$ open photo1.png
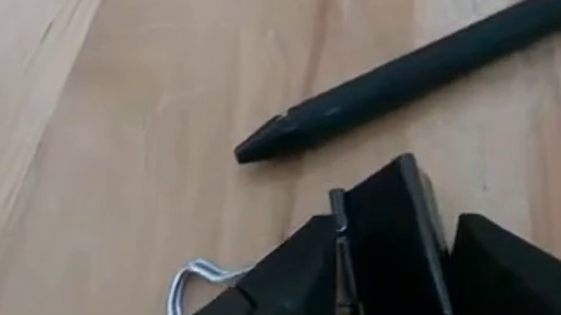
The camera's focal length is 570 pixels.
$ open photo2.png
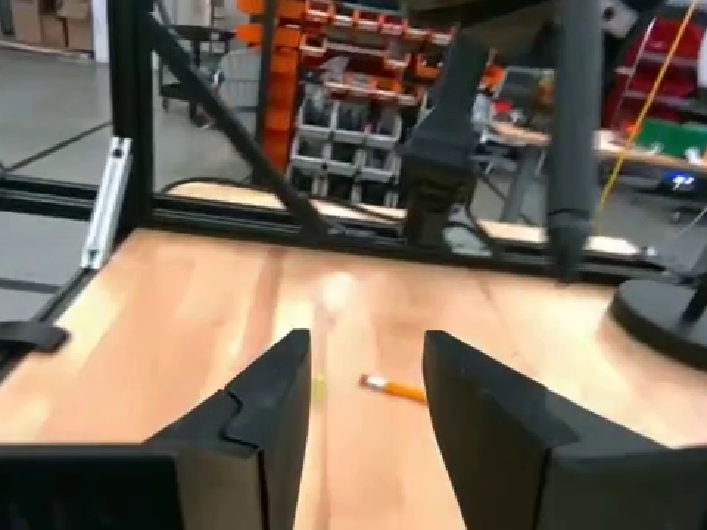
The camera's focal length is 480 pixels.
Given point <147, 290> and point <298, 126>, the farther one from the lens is point <298, 126>.
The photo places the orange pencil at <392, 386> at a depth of 38 cm.
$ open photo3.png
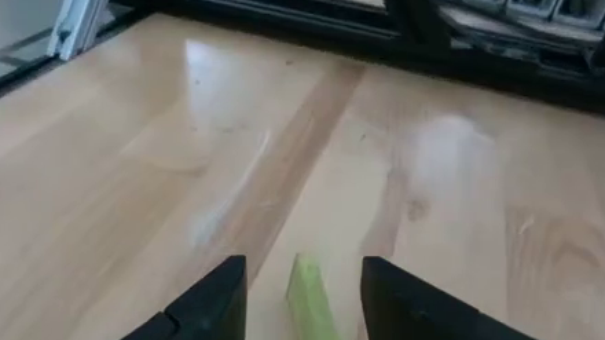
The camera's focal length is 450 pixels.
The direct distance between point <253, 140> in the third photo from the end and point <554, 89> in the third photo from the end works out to 6 cm.
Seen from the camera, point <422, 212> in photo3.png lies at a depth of 21 cm.
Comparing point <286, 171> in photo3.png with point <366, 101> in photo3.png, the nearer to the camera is point <286, 171> in photo3.png.
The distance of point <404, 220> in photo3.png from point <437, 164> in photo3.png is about 5 cm.
